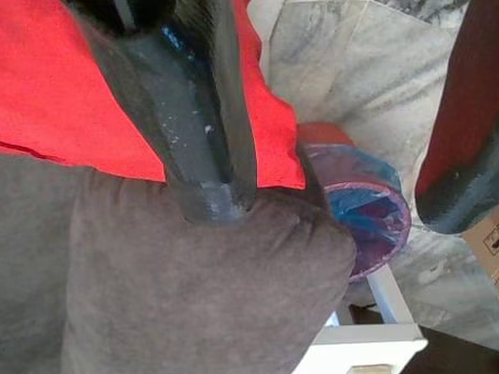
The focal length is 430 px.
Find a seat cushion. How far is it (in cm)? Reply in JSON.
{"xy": [192, 318], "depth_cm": 38.7}
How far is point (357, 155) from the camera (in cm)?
75.7
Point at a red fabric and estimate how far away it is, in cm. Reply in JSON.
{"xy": [29, 91], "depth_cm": 27.0}
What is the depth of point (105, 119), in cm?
28.4
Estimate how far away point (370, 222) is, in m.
0.838
